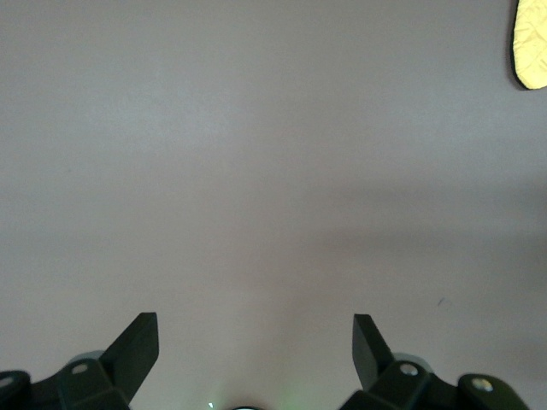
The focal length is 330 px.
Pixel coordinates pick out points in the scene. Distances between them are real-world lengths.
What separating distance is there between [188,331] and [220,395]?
0.159 m

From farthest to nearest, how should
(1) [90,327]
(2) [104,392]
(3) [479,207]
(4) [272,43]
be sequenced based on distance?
(1) [90,327], (3) [479,207], (4) [272,43], (2) [104,392]

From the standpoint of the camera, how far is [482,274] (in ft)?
2.091

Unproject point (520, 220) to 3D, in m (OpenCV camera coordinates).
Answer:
(0.459, 0.023, 0.618)

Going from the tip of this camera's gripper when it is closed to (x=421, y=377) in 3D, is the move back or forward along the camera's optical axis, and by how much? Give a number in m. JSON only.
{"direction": "back", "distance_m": 0.064}

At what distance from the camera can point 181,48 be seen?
1.853 ft

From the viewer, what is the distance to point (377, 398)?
0.279ft

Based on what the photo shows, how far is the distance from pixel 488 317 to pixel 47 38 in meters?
0.965

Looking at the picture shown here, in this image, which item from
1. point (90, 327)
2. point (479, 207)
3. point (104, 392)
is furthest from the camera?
point (90, 327)

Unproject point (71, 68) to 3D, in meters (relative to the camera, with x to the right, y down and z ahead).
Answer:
(-0.358, -0.244, 0.573)

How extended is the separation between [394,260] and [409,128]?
0.246 meters

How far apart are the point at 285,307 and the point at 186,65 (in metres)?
0.481

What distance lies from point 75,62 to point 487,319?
0.908 m

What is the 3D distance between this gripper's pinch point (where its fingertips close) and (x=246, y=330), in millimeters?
531

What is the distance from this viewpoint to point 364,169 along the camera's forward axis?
0.601 meters

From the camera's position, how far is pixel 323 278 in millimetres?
640

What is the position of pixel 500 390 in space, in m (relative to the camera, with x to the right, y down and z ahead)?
(0.064, 0.052, 0.094)

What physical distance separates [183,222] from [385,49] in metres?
0.473

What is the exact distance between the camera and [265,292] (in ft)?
2.119

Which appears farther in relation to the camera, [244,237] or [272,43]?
[244,237]

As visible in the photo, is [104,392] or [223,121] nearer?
[104,392]

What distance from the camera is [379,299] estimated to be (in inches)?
25.50

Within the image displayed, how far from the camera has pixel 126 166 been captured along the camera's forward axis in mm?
602

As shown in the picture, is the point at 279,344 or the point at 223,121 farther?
the point at 279,344

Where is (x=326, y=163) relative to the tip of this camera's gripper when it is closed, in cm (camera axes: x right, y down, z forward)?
(10.2, -14.4, 43.5)

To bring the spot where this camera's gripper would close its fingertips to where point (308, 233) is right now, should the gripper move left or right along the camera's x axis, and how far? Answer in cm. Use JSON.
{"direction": "right", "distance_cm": 7.2}

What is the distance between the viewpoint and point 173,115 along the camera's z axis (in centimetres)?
58.5
